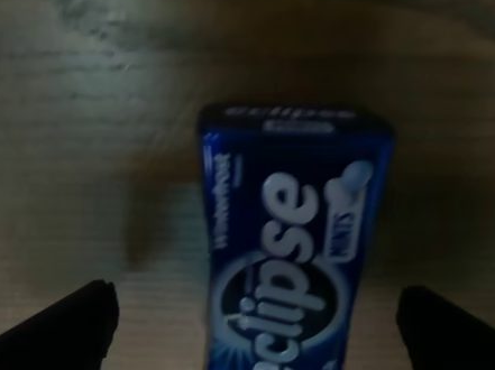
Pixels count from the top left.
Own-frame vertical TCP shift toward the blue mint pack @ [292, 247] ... Up
